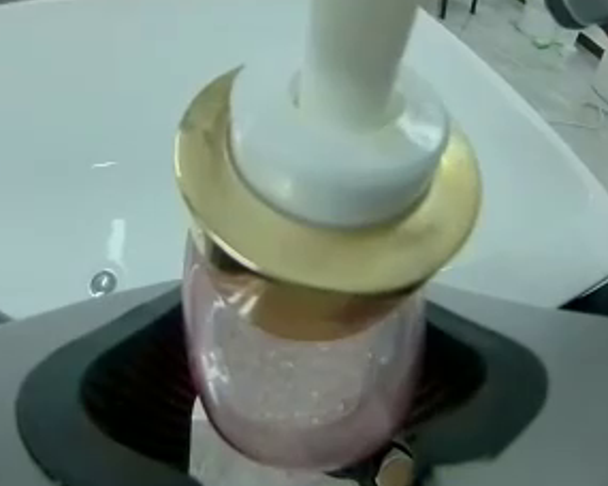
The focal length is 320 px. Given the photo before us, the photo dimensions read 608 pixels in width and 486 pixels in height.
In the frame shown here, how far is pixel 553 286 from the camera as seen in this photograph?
0.275 m

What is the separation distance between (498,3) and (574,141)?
72.03 inches

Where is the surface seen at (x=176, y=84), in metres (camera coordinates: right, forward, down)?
(-0.301, 0.645, -0.355)

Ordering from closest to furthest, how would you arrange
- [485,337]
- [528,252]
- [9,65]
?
[485,337] → [528,252] → [9,65]

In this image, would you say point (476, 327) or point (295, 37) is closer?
point (476, 327)

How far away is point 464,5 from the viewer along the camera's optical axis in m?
2.105

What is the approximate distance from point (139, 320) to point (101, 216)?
0.797 metres

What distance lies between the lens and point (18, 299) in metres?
0.609

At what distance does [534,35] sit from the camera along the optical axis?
2.036m

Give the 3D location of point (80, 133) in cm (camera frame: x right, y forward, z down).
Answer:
(-57.0, 67.3, -24.1)

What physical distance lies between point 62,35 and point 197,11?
1.035 ft

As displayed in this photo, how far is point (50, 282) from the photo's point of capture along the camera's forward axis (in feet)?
2.113

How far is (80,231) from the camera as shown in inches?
27.71

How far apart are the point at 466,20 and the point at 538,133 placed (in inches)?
95.51

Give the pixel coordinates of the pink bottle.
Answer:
[325,218]

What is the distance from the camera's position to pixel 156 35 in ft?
1.788

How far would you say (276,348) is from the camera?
8.3 cm

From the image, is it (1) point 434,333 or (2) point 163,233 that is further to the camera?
(2) point 163,233
